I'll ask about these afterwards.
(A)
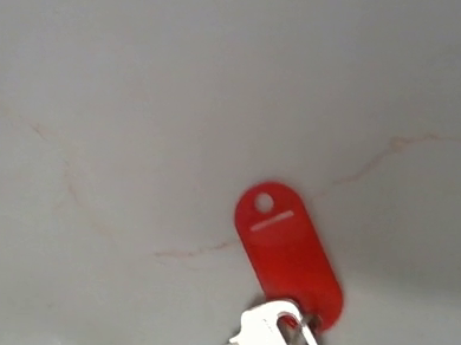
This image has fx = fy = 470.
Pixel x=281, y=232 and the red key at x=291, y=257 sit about 0.3 in from each other.
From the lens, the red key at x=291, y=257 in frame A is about 5.6 in away.
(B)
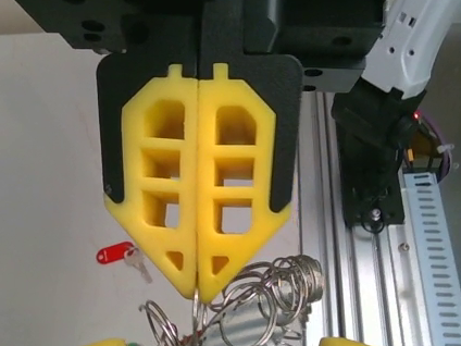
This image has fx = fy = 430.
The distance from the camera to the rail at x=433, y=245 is 19.7 in.
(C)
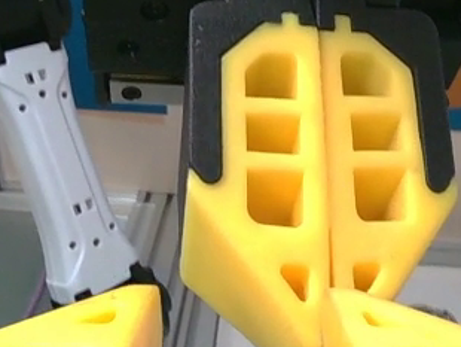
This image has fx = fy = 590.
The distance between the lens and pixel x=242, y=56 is 4.3 in.
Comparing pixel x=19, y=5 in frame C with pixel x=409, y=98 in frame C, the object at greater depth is pixel x=19, y=5 in frame C.
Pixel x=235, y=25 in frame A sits 5.9 in from the camera.
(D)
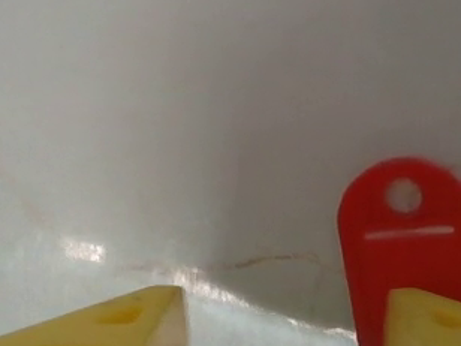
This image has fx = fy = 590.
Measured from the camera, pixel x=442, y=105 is 3.5 in away.
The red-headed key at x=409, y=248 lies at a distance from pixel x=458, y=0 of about 1.5 in.
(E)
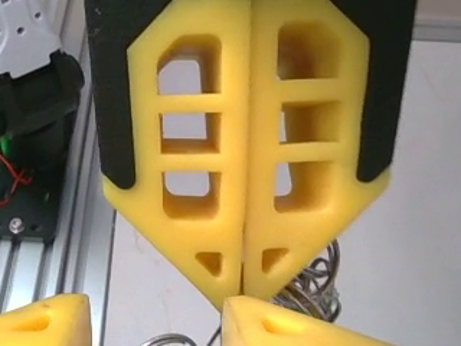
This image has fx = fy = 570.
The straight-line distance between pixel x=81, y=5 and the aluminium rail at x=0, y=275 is 14.7 in.
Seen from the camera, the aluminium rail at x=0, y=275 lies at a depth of 19.1 in.
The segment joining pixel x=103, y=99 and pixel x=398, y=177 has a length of 21.7 in.
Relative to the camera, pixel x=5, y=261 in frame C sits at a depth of 27.5 in.
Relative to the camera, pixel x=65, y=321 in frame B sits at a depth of 19.2 in.
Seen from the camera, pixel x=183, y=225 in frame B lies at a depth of 4.5 in.
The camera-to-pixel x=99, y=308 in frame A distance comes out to 6.2 in.
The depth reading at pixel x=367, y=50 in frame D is 3.5 in.
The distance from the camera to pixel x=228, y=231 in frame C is 3.9 in.
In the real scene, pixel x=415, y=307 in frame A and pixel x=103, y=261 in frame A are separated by 4.0 in, point to point.
